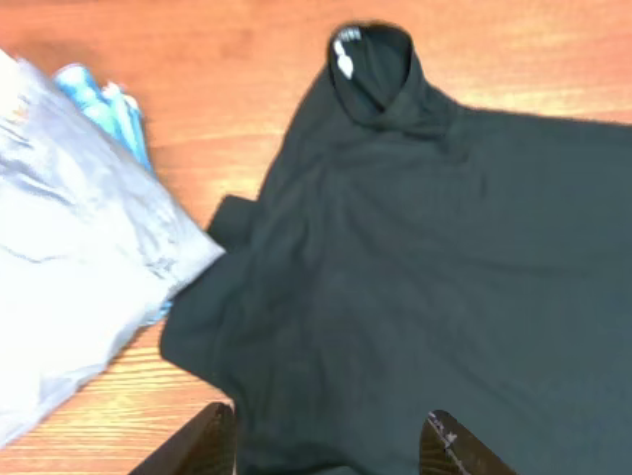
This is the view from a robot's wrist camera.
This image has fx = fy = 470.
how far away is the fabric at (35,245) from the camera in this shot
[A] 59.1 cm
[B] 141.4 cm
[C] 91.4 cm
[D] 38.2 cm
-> D
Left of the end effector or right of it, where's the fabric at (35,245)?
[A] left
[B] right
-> A
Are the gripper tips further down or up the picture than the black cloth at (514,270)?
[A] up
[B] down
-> B
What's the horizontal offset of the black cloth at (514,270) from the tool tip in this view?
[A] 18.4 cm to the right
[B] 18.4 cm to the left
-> A
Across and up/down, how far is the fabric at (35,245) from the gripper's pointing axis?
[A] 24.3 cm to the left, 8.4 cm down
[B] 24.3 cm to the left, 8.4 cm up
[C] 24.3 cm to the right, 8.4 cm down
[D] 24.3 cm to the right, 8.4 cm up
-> A
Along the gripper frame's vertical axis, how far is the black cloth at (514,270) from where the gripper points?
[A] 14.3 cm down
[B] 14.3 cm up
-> A
